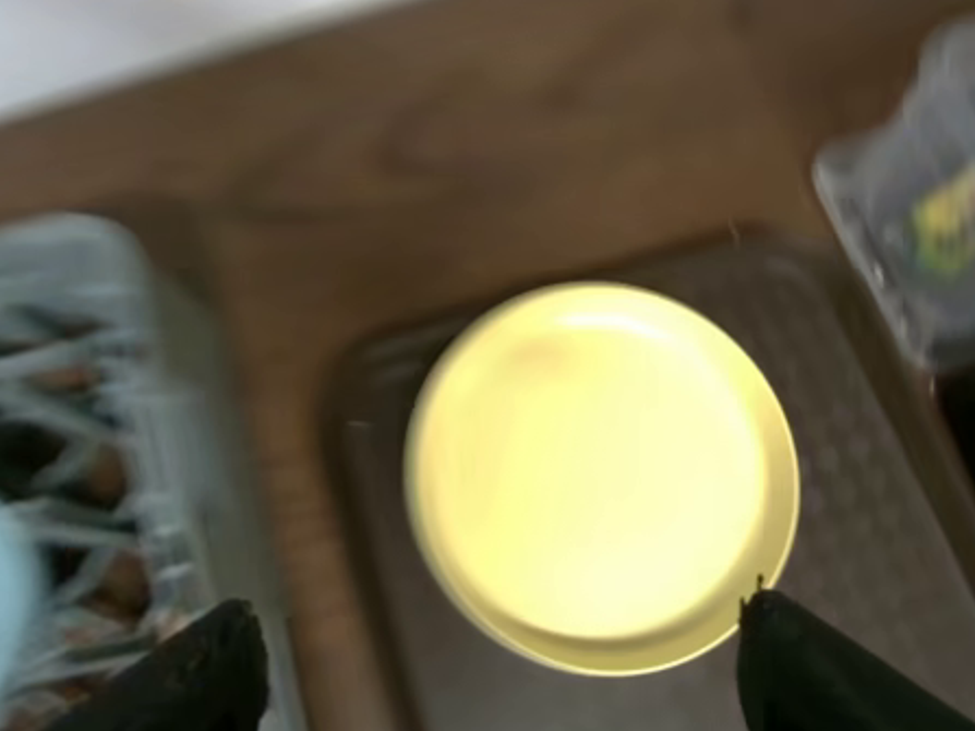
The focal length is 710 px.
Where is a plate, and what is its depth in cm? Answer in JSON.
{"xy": [603, 468], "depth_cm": 35.2}
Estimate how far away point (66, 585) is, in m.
0.32
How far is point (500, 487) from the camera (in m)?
0.34
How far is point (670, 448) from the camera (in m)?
0.35
